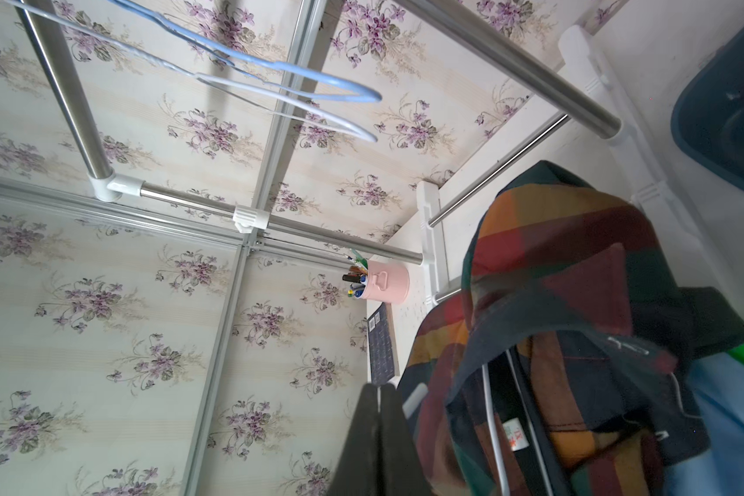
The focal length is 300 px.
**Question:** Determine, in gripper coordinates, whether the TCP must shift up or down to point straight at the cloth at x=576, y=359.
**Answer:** down

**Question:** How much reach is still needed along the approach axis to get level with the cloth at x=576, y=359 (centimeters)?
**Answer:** approximately 9.5 centimeters

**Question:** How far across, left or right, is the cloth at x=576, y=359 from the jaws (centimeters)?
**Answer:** 14.8 centimeters to the right

